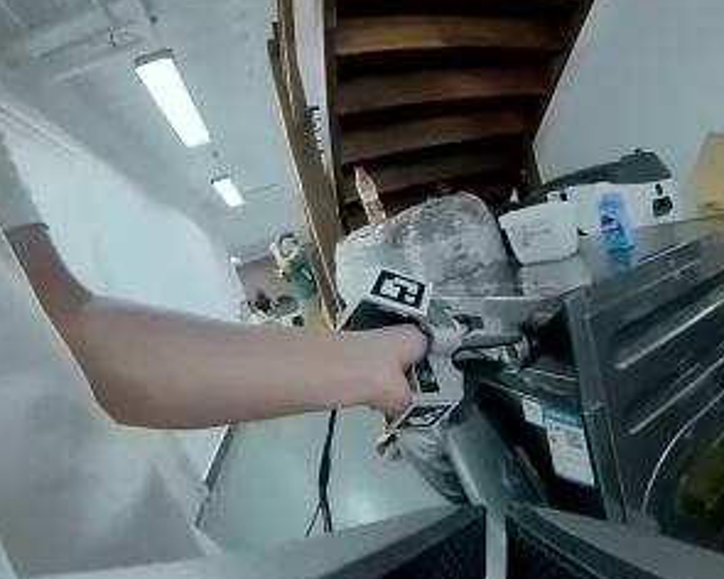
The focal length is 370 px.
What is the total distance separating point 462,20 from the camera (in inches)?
57.95

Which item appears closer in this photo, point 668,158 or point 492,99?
point 668,158

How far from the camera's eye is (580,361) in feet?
1.092

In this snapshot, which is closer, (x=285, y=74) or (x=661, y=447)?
(x=661, y=447)

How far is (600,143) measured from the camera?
5.296 feet

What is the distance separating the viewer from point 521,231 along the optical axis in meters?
0.681

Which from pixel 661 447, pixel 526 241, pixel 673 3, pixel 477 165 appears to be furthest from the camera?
pixel 477 165

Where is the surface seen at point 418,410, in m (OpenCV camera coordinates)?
(0.045, 0.106, 0.315)

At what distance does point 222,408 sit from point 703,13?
1.946 metres

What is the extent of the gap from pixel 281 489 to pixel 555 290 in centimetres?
198.3

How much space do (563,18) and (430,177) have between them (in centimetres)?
112.6

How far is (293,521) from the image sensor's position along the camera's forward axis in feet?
5.234

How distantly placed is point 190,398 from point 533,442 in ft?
1.350

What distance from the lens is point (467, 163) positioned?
7.077 ft

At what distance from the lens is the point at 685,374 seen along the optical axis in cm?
36.0

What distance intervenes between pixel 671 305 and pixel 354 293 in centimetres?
117.5

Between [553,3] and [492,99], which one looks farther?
[492,99]

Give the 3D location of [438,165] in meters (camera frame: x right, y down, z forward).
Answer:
(0.410, -0.728, 2.121)

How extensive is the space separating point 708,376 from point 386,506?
4.564ft

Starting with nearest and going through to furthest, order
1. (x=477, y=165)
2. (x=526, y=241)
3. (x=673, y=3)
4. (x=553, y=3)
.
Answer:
(x=526, y=241) < (x=673, y=3) < (x=553, y=3) < (x=477, y=165)

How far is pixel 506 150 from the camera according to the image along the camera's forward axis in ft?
7.235

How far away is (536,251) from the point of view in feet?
2.149

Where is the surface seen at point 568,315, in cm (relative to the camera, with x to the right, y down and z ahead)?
(20.3, 2.4, 33.3)
